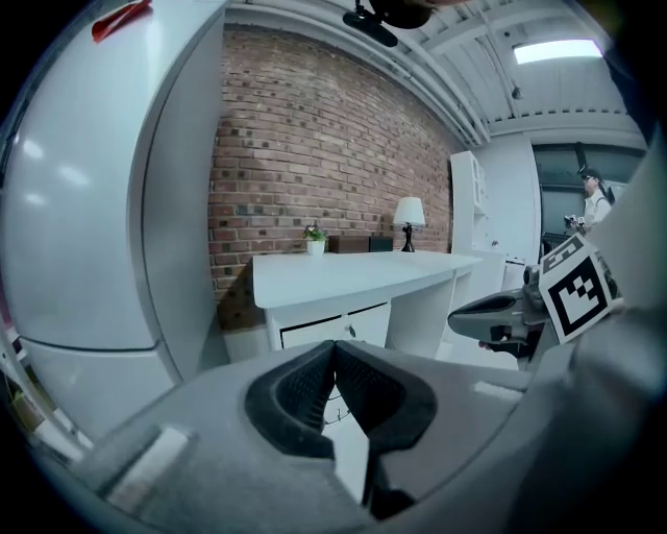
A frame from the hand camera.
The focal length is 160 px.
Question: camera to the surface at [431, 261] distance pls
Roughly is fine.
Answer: It's 641 millimeters away.

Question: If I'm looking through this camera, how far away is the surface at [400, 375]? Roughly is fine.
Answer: It's 60 millimeters away.

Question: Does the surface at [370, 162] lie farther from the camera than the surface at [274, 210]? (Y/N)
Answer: Y

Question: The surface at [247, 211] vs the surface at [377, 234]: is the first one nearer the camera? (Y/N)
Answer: Y

